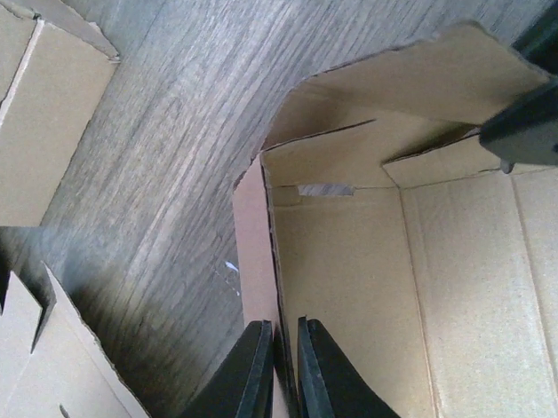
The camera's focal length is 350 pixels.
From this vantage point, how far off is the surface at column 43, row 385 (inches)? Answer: 12.4 in or so.
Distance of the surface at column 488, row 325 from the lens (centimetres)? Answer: Roughly 15.3 cm.
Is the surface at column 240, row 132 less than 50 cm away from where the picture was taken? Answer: yes
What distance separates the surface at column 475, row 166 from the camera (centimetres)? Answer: Around 14.6 cm.
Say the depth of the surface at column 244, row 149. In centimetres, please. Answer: 22.9 cm, roughly.
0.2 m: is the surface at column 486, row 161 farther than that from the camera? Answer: no
